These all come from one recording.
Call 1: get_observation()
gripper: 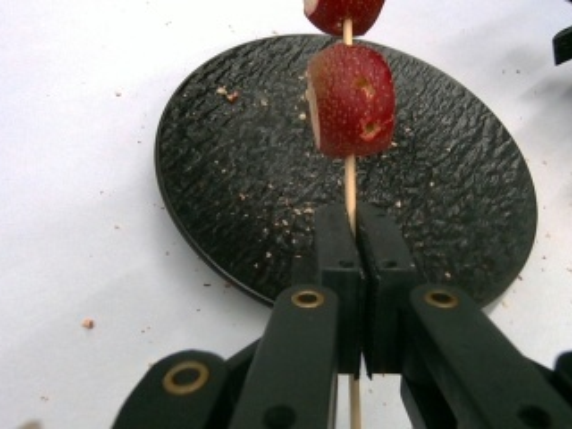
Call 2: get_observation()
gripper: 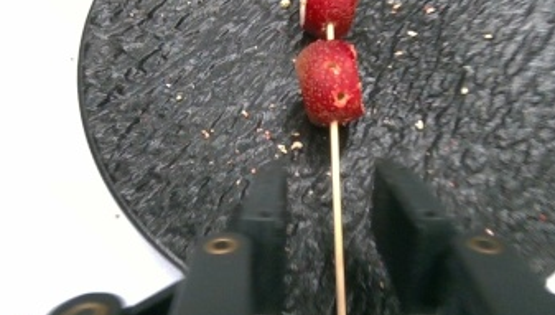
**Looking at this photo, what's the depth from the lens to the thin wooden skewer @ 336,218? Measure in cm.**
9.9 cm.

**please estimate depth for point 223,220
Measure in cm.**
11.7 cm.

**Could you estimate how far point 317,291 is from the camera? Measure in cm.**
10.8 cm.

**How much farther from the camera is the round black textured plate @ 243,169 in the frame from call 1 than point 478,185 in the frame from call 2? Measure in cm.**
7.7 cm.

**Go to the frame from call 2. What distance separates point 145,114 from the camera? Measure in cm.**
13.1 cm.

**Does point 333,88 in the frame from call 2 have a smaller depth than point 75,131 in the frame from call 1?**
Yep.

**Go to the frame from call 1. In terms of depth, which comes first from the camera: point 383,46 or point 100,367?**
Point 100,367.

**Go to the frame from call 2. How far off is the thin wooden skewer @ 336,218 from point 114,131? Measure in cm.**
8.0 cm.

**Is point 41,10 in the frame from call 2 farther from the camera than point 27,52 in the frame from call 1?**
Nope.

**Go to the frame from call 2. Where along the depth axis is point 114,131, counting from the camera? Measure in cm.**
12.4 cm.

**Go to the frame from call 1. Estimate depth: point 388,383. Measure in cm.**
16.6 cm.

